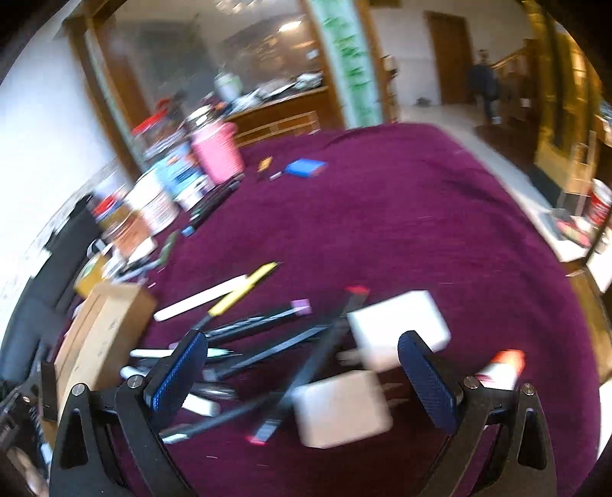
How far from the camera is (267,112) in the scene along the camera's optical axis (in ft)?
3.177

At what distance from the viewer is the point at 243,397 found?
16.7cm

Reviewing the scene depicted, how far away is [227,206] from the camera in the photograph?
412mm

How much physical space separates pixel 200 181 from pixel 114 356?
39.5 centimetres

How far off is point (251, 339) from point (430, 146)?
47.0 cm

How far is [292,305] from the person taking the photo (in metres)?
0.207

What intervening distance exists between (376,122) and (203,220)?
1.161m

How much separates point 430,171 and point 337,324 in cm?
30.8

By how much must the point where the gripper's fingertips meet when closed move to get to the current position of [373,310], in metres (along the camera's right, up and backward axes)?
(0.051, 0.002, -0.036)

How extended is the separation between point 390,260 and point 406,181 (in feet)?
0.545

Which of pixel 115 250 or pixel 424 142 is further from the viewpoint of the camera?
pixel 424 142

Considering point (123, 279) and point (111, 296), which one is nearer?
point (111, 296)

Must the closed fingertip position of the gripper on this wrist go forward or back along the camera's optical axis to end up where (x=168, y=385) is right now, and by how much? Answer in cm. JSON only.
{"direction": "back", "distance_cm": 6.1}

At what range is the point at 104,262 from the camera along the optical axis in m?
0.367

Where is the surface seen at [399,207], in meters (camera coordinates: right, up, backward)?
(0.125, 0.072, -0.280)

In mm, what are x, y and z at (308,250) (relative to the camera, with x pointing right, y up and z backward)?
(8, 15, -270)

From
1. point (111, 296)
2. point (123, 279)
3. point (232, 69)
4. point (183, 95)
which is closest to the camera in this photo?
point (111, 296)

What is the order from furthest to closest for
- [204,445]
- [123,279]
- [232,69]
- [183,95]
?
[183,95] > [232,69] > [123,279] > [204,445]

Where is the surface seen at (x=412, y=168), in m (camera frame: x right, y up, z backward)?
(0.183, 0.158, -0.338)

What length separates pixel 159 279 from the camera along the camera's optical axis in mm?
315

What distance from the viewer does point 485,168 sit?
28.9 cm

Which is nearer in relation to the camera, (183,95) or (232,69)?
(232,69)

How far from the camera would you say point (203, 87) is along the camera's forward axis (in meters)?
1.012

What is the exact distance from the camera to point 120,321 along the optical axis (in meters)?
0.210

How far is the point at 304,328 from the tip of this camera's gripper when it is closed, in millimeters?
60

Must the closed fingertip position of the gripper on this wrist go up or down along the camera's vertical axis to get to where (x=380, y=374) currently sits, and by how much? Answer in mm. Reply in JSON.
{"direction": "down", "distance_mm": 46}

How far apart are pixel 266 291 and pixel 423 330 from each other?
16.0 cm
